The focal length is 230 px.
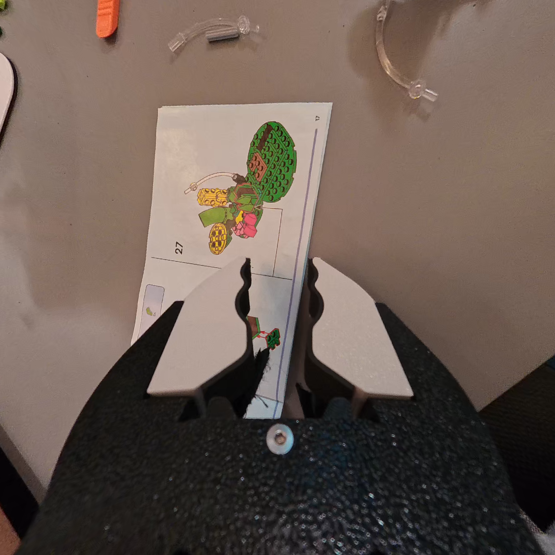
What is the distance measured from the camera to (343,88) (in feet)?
0.463

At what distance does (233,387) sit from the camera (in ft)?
0.234

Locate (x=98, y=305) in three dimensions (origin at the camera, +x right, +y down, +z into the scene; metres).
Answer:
(-0.152, 0.023, 0.197)

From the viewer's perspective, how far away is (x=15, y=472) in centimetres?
23.4

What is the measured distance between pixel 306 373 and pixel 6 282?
0.312 m

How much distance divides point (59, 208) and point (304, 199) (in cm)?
21.5

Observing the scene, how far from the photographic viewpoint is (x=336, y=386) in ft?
0.219

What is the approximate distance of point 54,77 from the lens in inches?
7.85

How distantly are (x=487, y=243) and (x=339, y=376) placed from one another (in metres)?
0.122

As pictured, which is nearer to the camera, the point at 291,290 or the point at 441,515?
the point at 441,515

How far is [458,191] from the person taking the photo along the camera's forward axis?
12.8 centimetres

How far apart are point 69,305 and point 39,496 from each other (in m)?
0.195

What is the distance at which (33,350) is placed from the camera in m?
0.220

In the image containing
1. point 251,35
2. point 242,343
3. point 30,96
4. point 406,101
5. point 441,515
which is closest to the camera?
point 441,515

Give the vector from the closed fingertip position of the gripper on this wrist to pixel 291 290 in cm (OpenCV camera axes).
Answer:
(0.9, 1.8, 0.9)

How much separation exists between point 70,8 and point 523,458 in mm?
468

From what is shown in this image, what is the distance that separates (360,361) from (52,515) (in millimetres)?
74

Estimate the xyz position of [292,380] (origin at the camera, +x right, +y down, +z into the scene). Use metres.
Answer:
(0.010, 0.069, 0.157)

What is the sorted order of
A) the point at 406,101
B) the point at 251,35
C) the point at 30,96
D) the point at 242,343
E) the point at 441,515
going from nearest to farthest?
the point at 441,515 < the point at 242,343 < the point at 406,101 < the point at 251,35 < the point at 30,96

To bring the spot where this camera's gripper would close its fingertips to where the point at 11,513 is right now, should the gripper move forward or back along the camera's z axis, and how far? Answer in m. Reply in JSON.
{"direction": "forward", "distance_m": 0.077}

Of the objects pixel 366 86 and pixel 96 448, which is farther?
pixel 366 86

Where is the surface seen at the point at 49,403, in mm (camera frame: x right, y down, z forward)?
(-213, 118, 218)

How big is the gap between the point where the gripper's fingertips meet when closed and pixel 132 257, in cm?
12.4

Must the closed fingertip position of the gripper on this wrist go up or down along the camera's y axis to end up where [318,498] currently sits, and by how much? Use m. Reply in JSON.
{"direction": "down", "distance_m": 0.049}

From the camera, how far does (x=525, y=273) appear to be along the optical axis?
12.2cm

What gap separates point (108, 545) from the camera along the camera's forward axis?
0.121 ft

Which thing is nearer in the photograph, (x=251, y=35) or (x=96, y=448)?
(x=96, y=448)
